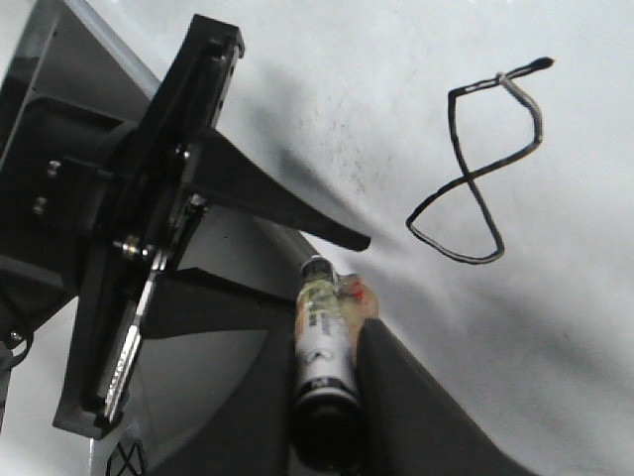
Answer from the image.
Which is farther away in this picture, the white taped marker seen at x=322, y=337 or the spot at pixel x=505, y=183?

The spot at pixel x=505, y=183 is more distant.

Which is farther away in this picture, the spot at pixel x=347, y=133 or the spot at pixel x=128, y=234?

The spot at pixel x=347, y=133 is more distant.

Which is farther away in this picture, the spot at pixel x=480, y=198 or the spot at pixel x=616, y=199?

The spot at pixel x=480, y=198 is more distant.

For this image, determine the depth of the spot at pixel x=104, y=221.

About 158 millimetres.

